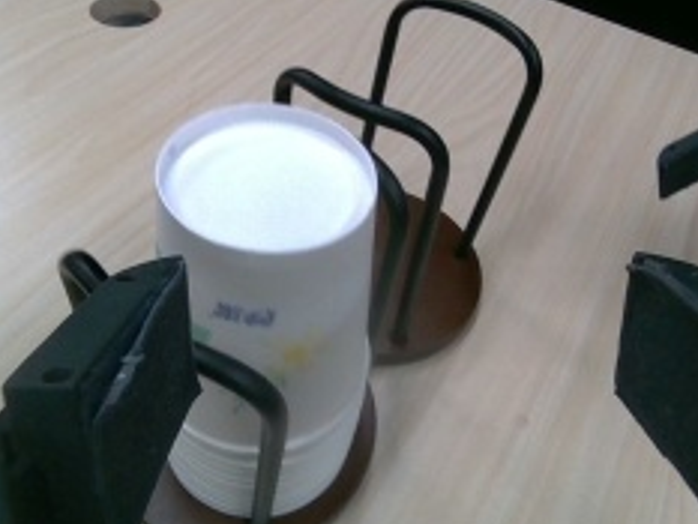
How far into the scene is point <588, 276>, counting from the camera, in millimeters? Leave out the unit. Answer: 347
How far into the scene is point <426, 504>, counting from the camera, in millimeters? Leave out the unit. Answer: 257
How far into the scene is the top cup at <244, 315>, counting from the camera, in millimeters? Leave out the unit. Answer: 153
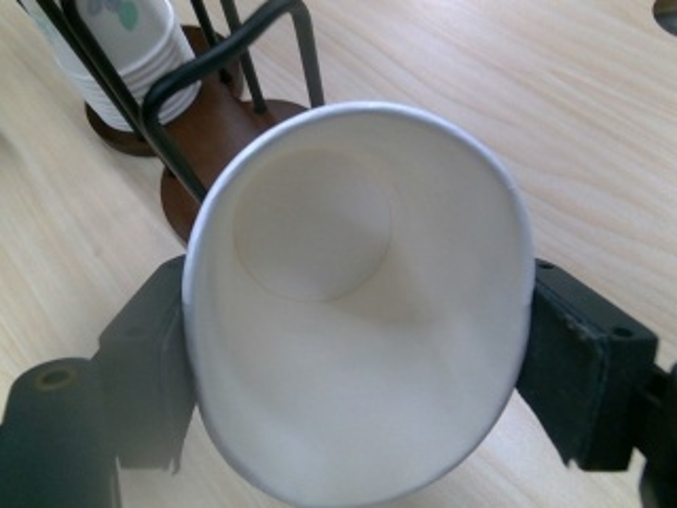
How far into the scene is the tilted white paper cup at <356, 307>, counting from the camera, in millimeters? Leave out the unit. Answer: 142
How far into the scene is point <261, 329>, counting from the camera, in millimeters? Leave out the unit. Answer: 122
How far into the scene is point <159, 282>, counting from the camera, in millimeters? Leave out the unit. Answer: 84
